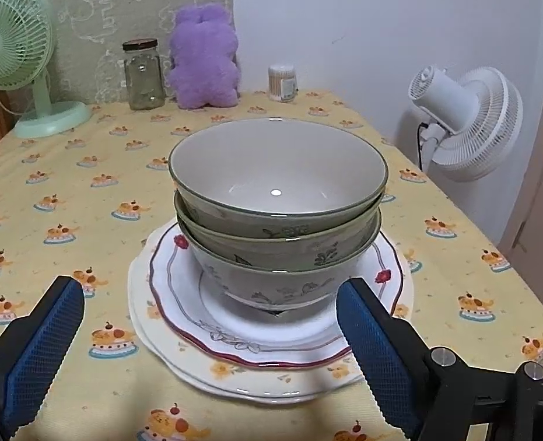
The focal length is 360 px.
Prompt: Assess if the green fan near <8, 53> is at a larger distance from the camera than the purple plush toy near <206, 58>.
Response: no

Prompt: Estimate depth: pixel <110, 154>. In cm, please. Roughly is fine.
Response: Somewhere near 50 centimetres.

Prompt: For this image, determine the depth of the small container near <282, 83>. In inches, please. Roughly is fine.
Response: 27 inches from the camera.

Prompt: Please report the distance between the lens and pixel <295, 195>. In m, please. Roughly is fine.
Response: The camera is 0.25 metres from pixel <295, 195>.

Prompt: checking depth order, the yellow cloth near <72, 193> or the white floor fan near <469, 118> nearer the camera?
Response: The yellow cloth is the nearer one.

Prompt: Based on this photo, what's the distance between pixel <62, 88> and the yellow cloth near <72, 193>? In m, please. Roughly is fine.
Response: Best guess: 0.44 metres.

